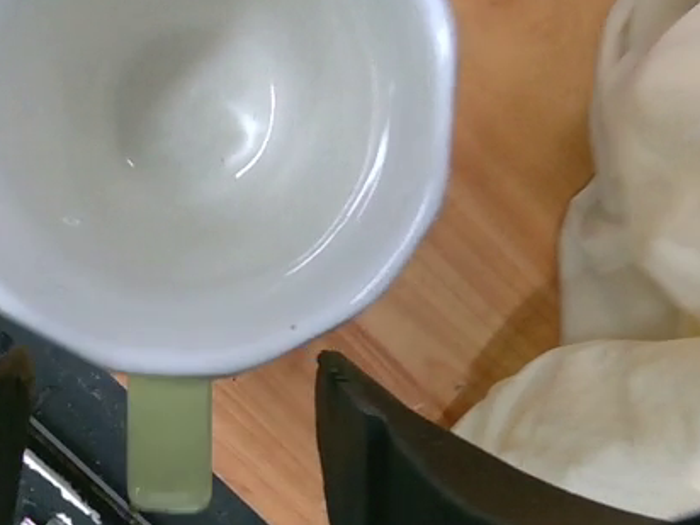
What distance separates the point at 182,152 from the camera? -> About 118 millimetres
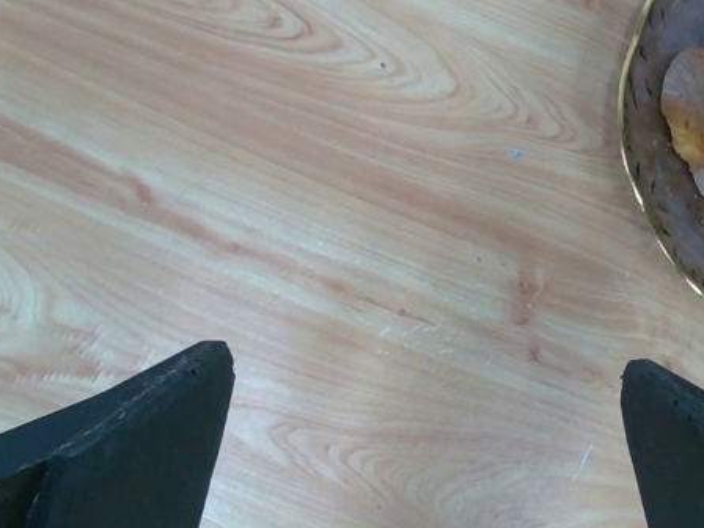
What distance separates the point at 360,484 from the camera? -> About 358 millimetres
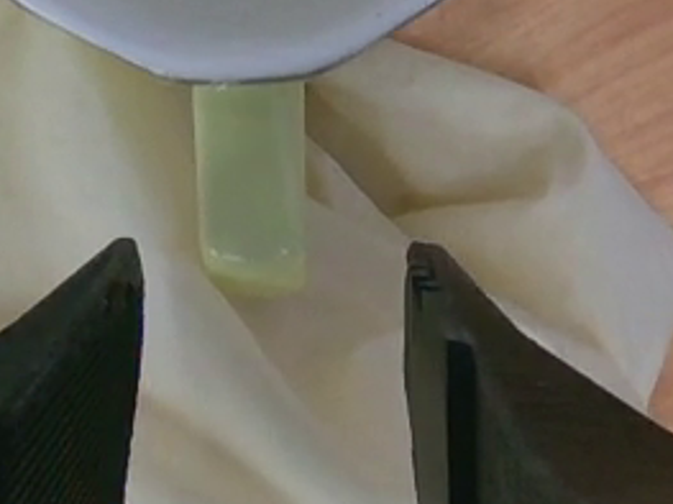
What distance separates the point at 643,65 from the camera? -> About 258 millimetres
